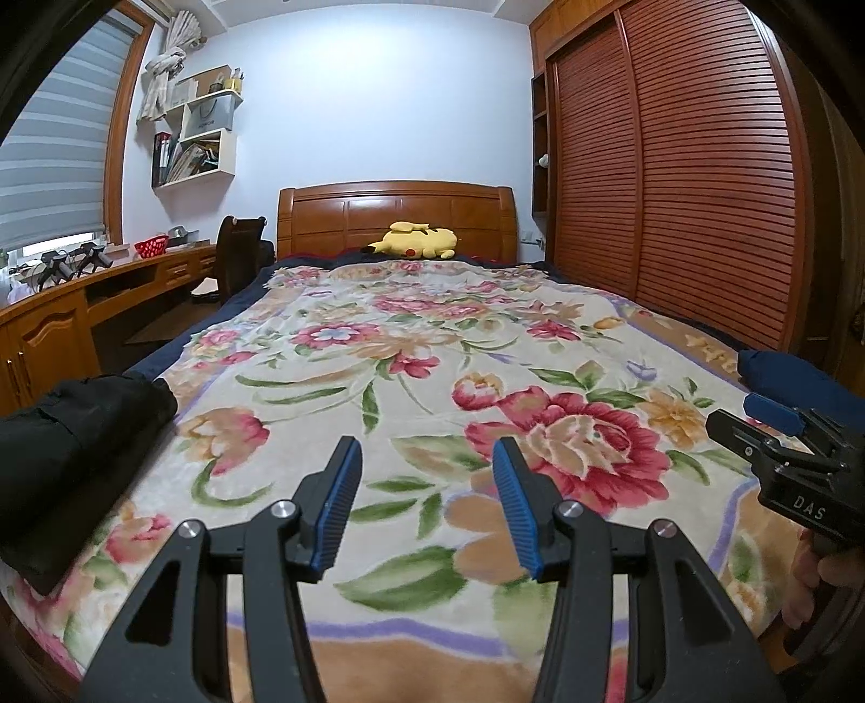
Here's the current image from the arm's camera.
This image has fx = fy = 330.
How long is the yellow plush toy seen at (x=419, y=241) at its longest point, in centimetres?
40.0 cm
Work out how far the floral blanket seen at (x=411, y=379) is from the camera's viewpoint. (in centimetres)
55.3 cm
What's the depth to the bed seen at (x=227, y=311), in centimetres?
97.6 cm
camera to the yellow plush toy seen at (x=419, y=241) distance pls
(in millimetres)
1698 mm
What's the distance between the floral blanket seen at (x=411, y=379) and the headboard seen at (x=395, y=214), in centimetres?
158.0 cm
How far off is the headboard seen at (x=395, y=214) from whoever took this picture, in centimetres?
184.4 cm
